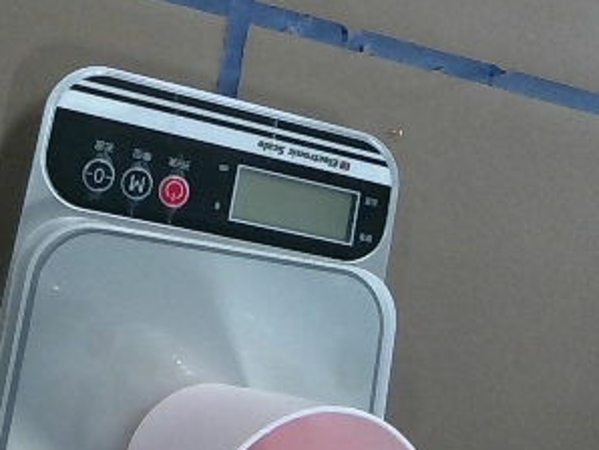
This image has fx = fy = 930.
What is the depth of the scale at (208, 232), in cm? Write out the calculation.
Actual span ≈ 14.6 cm
Opposite edges: (1, 314), (384, 398)
Apparent span = √((384 − 1)² + (398 − 314)²) = 392 px
Distance = focal length × actual span / apparent span = 930 × 14.6 / 392 = 34.6 cm
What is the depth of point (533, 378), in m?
0.42
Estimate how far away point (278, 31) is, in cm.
38.3
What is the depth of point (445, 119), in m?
0.41
